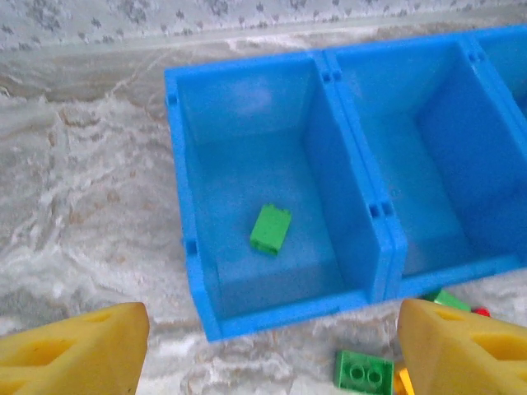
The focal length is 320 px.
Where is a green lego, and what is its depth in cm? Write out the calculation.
Position in the image: (363, 372)
Endpoints: (335, 368), (393, 379)
Size in pixels = √((393 − 335)² + (379 − 368)²) = 59 px
Real size ≈ 5.2 cm
Distance from the camera = focal length × real size / size in pixels = 320 × 5.2 / 59 = 28.2 cm
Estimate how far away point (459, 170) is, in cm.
35.5
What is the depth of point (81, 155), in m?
0.382
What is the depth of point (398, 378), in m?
0.287
